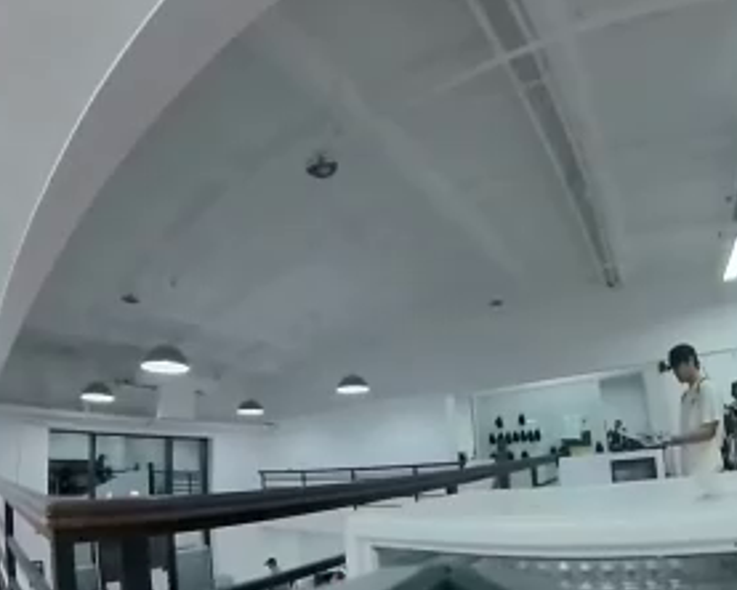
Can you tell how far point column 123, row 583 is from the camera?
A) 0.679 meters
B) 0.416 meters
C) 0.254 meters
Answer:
A
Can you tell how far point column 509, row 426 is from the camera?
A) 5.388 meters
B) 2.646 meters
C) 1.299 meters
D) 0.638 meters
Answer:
A
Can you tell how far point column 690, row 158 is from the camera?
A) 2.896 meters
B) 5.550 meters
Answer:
A
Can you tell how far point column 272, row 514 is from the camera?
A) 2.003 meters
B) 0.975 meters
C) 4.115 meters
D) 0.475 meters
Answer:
B
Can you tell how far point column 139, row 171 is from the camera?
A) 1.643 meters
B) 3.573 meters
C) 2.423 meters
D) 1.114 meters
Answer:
B
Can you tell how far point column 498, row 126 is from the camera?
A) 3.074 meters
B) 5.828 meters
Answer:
A
